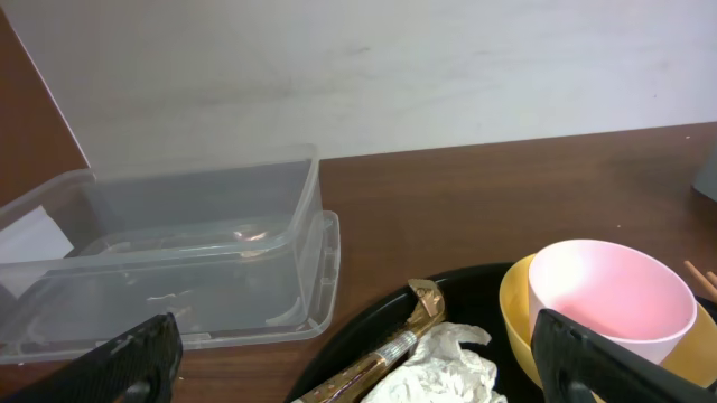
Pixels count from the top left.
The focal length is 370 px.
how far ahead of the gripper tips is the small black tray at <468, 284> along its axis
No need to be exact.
18 cm
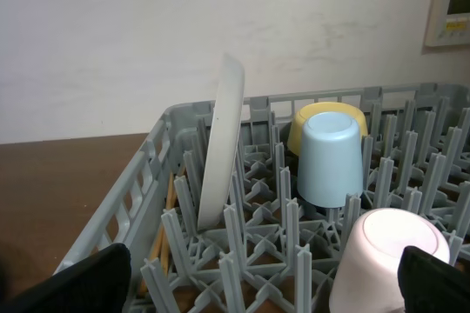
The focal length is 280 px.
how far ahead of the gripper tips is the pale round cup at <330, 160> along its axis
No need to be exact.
18 cm
